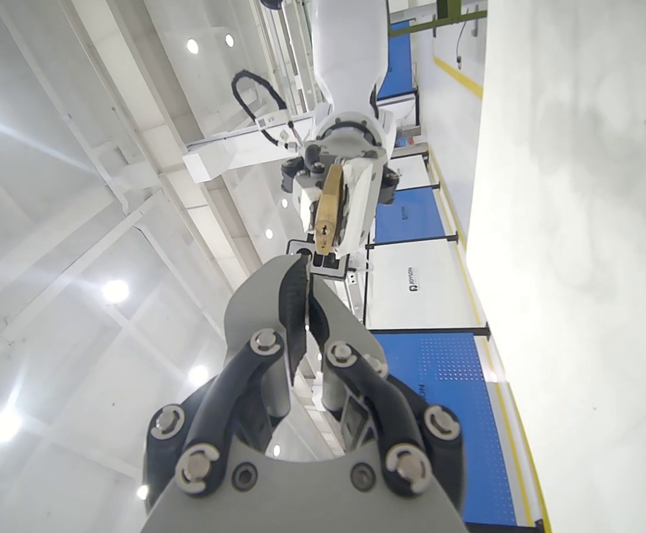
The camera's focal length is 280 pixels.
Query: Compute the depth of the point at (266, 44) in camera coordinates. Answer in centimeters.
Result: 452 centimeters
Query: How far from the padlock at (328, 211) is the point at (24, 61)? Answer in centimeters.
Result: 344 centimeters
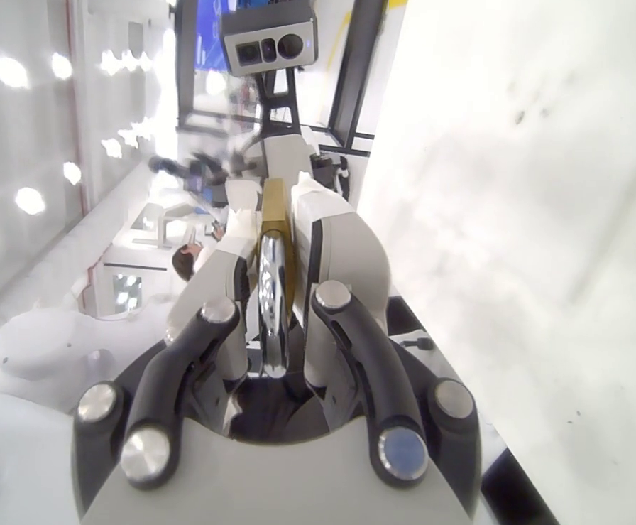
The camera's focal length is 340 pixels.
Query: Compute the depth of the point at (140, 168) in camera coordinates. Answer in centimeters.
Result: 539 centimeters
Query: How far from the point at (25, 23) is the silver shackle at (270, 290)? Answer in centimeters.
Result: 561 centimeters
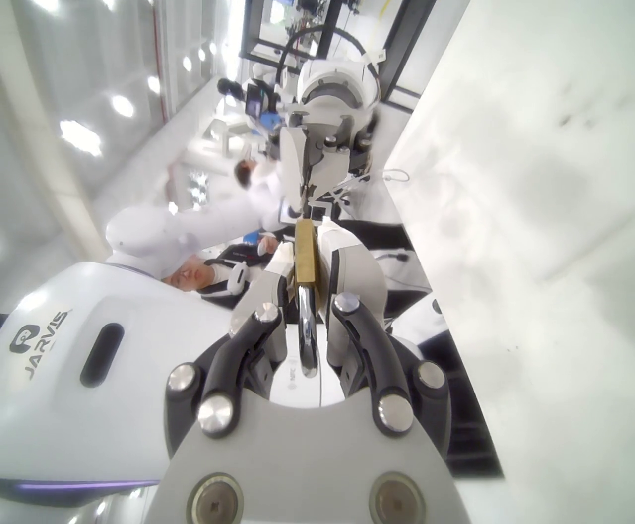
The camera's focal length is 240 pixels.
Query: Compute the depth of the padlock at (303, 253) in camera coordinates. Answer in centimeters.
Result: 10 centimeters
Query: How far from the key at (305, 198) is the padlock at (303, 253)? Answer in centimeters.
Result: 7 centimeters
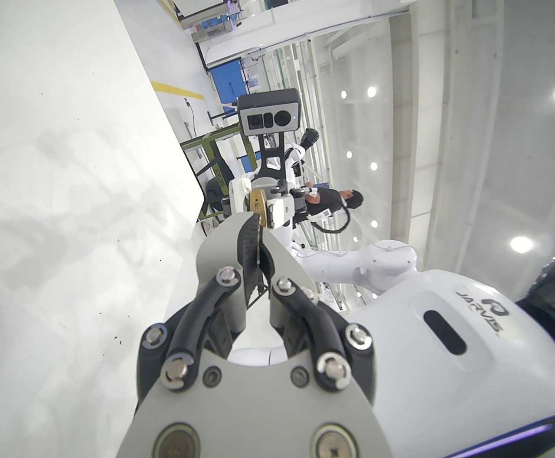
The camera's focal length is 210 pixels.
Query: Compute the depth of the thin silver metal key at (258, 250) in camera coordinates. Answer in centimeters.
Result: 12 centimeters
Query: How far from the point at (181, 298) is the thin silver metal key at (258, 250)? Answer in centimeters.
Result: 167 centimeters
